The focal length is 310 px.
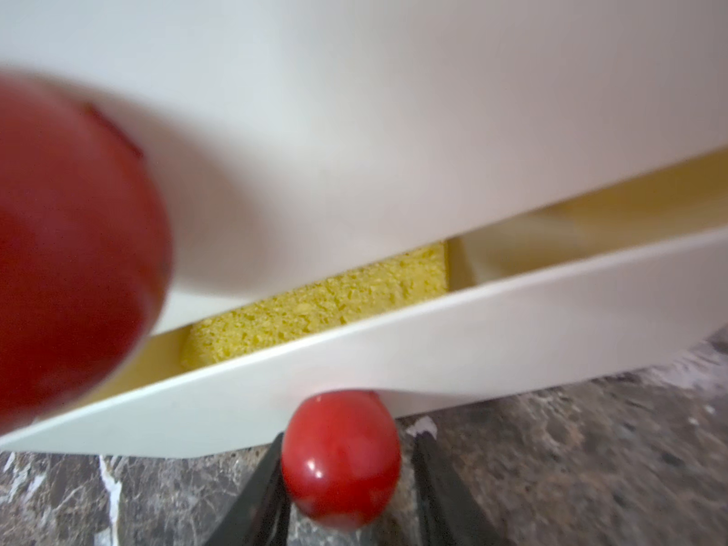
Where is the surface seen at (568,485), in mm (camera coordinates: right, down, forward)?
(60, 58, 92)

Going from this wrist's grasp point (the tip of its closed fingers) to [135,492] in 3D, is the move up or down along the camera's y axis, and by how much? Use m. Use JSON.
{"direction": "down", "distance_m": 0.048}

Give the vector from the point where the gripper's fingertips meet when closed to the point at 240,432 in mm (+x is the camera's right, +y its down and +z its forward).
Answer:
(-40, 0, 9)

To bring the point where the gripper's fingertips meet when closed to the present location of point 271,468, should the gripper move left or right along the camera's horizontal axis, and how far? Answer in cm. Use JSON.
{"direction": "left", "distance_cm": 2.0}

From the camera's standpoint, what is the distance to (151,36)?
0.124 feet

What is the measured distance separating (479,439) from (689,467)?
5.2 cm

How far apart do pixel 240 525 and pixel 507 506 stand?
0.259ft

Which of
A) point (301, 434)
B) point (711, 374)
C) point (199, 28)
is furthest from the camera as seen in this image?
point (711, 374)

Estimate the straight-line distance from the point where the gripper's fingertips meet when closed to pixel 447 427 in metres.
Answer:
0.036

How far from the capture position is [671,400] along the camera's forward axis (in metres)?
0.094

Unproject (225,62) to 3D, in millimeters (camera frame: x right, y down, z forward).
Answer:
(-18, -26, 40)

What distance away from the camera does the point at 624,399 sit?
0.097 m

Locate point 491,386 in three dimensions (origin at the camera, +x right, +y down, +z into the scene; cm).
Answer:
(3.9, 3.3, 9.7)

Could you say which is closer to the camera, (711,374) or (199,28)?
(199,28)

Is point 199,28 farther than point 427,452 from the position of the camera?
No

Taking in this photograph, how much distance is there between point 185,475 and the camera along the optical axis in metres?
0.136

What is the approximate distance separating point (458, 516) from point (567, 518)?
49 mm

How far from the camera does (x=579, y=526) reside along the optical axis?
88 mm

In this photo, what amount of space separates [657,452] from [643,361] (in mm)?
23

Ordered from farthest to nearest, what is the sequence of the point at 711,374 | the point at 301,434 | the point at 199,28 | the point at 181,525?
the point at 181,525
the point at 711,374
the point at 301,434
the point at 199,28

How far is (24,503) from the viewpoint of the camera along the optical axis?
16.4 cm

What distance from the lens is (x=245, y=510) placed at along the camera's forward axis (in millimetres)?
63

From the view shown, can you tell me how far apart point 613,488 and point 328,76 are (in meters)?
0.120

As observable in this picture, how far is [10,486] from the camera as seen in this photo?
173 millimetres

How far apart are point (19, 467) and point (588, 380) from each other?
1.001 feet

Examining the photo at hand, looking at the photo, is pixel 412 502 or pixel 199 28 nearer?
pixel 199 28

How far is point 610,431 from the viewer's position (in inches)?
3.73
